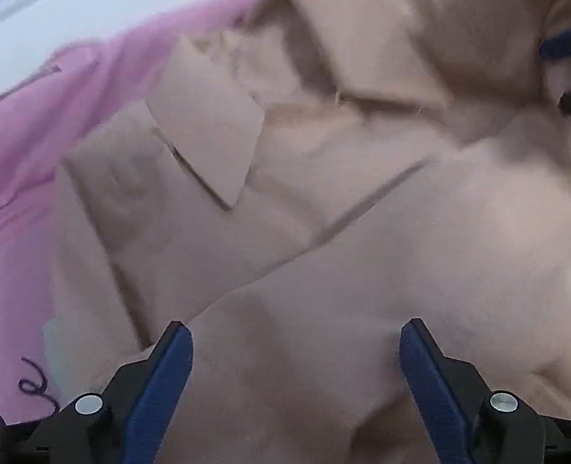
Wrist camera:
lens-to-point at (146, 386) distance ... 9.0 cm
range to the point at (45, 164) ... 29.1 cm
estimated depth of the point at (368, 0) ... 23.2 cm
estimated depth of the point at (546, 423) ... 7.2 cm
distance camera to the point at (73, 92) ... 27.4 cm
